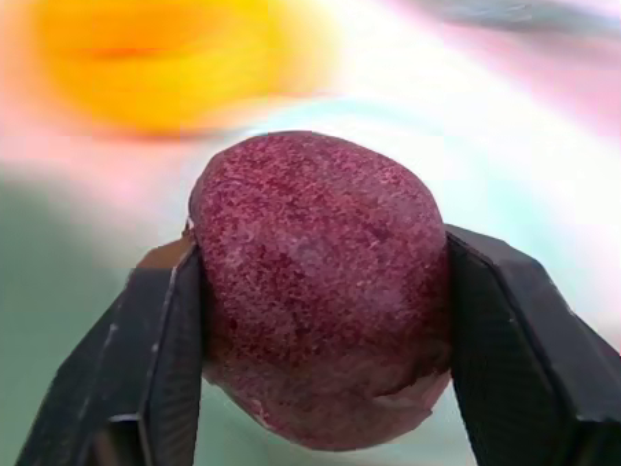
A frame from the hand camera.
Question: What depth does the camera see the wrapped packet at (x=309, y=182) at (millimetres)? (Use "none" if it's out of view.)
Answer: none

